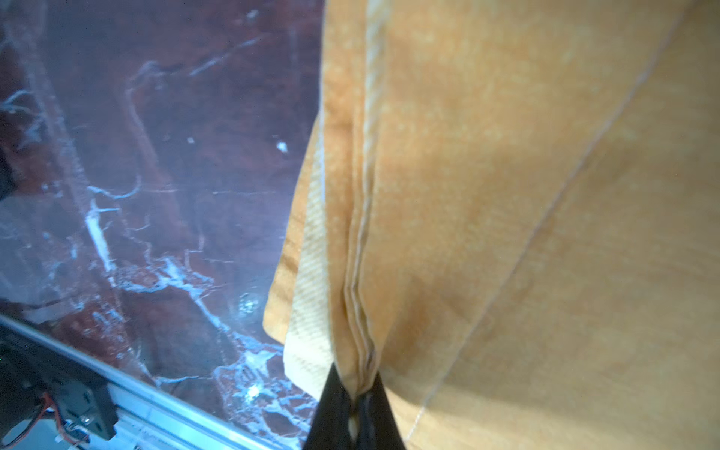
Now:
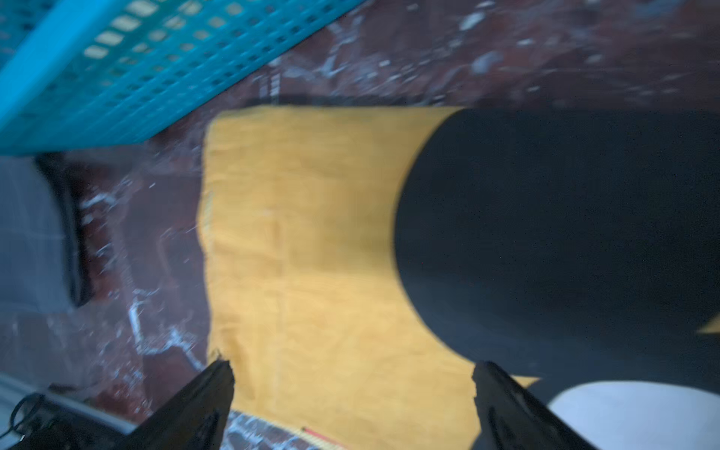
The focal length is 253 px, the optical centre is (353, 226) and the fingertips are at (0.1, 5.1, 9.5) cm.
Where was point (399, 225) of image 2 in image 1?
out of view
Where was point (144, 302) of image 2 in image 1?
[111, 210]
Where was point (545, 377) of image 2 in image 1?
out of view
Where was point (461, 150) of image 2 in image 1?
out of view
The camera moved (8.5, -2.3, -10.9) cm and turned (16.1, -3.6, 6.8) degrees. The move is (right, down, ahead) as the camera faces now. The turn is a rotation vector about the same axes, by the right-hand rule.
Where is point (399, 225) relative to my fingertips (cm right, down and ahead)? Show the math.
Same point in image 1: out of view, so can't triangulate
Depth by eye ~ 14.8 cm
Right of the camera = (x - centre x) * depth / focal length = (399 - 353) * 14.8 / 253 = 2.7 cm
Down from the camera = (y - centre y) * depth / focal length = (225 - 226) * 14.8 / 253 = -0.1 cm
From the fingertips = (right, down, depth) - fingertips = (2.7, -0.1, 14.8) - (0.1, 5.1, 9.5) = (2.6, -5.2, 5.3) cm
Would closing now pinch that exact spot? no
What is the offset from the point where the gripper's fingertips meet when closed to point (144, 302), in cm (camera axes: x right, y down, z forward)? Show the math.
Same point in image 1: (111, 210)
Lens distortion: small
With the camera's turn undone = (111, 210) rotated by (-16.1, 3.6, -6.8) degrees = (136, 308)
Parallax in x = 136 - 144 = -8 px, too small to triangulate
Depth by eye ~ 25.6 cm
Right of the camera ~ -21.1 cm
Down from the camera ~ 7.2 cm
From the fingertips = (right, down, depth) - fingertips = (-21.1, 7.2, 25.6) - (0.1, 5.1, 9.5) = (-21.2, 2.1, 16.1) cm
Would closing now pinch that exact spot? no
